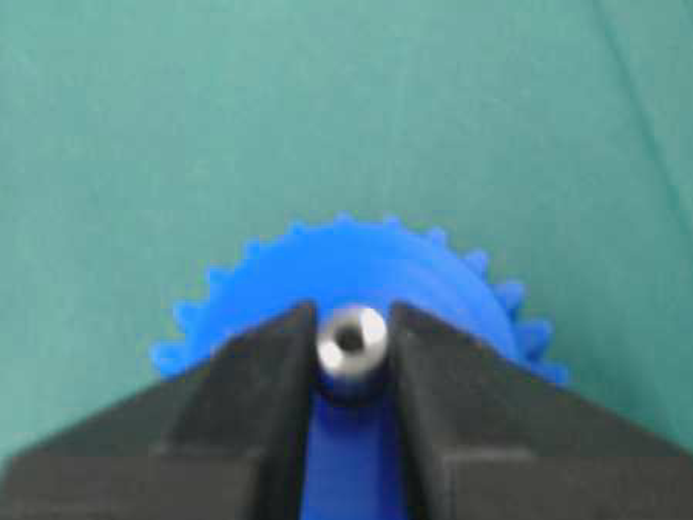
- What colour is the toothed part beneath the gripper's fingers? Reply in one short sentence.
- The toothed part is blue.
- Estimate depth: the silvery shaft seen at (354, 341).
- 15 cm
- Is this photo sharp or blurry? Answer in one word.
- Blurry
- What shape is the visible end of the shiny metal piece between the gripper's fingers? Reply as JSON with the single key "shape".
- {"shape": "round"}
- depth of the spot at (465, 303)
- 18 cm
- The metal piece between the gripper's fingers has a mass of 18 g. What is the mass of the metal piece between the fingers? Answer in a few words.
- 18 g
